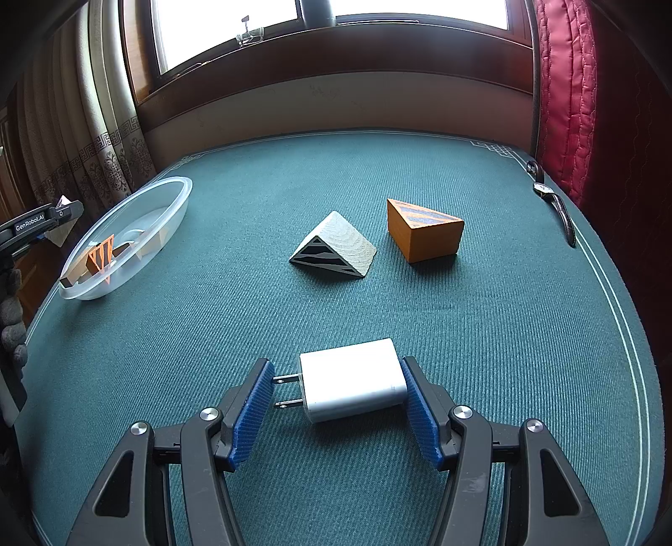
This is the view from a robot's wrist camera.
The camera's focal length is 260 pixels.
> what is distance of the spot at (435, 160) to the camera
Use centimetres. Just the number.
28.6
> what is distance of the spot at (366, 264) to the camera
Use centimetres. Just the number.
16.9
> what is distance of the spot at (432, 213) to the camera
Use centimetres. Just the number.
15.6
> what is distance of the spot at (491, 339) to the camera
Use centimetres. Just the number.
12.6
